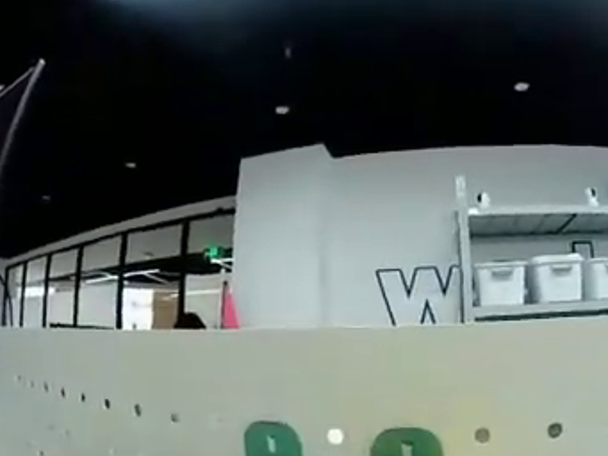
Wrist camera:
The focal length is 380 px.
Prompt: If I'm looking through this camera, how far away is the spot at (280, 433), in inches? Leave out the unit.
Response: 5.0

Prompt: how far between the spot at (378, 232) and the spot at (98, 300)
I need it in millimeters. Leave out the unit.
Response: 3603

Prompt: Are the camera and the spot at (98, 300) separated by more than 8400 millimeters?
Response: no

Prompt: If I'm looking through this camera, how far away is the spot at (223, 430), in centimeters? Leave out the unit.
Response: 13.5

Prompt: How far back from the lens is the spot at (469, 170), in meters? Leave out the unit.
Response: 2.620

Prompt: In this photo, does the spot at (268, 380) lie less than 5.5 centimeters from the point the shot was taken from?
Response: no

